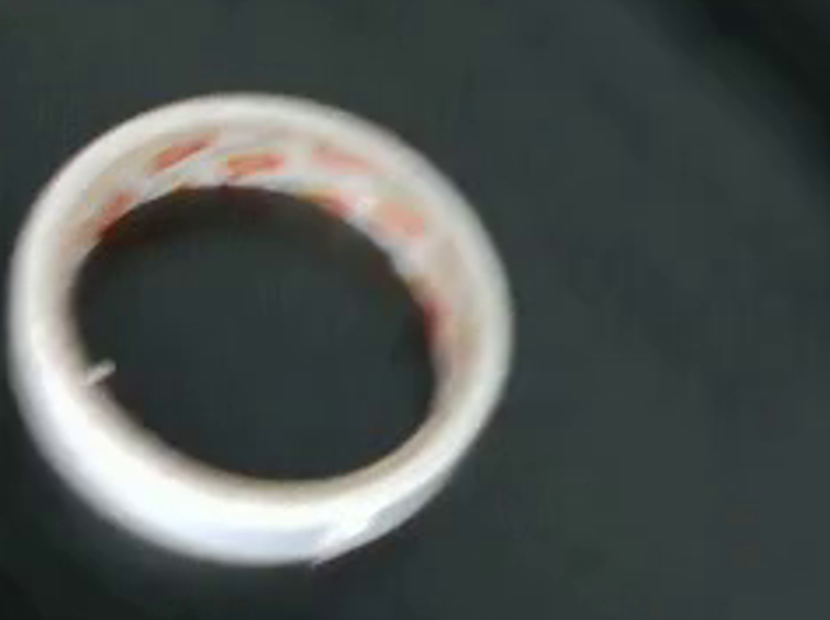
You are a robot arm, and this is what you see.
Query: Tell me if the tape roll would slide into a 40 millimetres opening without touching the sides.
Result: no
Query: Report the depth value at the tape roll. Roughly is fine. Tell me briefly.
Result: Somewhere near 428 millimetres.
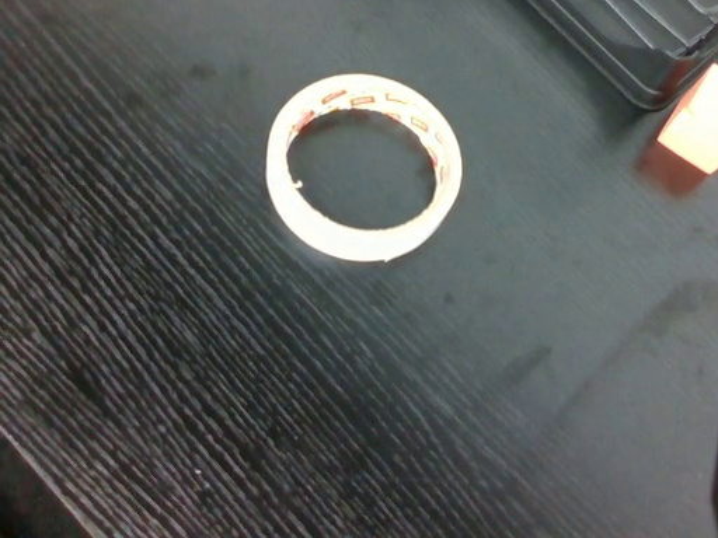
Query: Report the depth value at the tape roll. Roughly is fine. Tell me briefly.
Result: Somewhere near 422 millimetres.
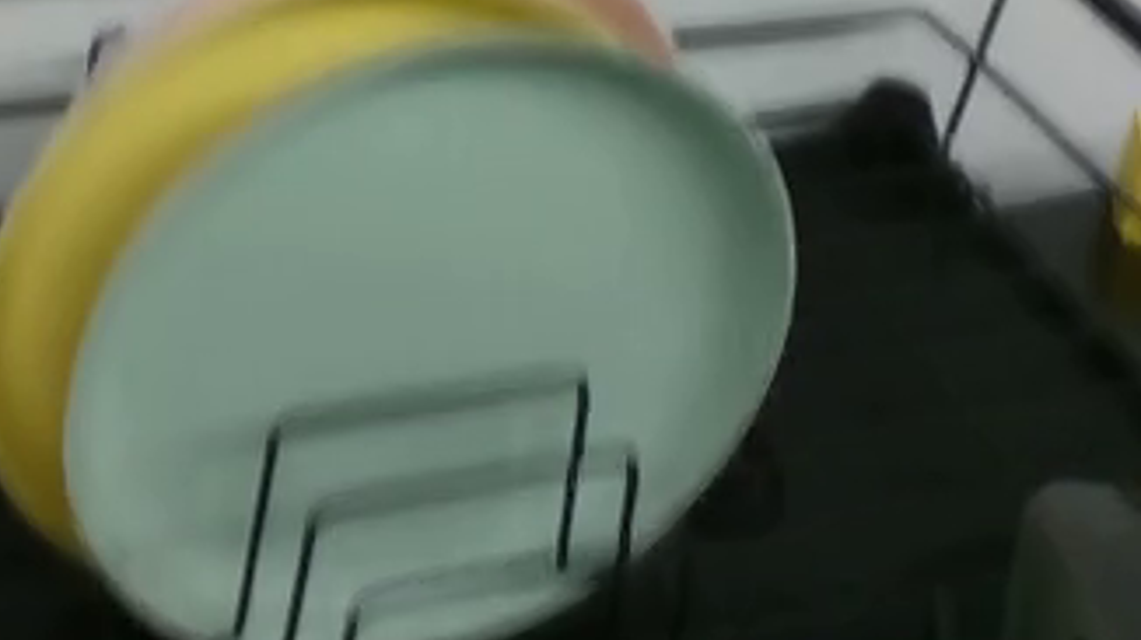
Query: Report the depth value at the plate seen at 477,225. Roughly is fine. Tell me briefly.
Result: Somewhere near 559 millimetres.
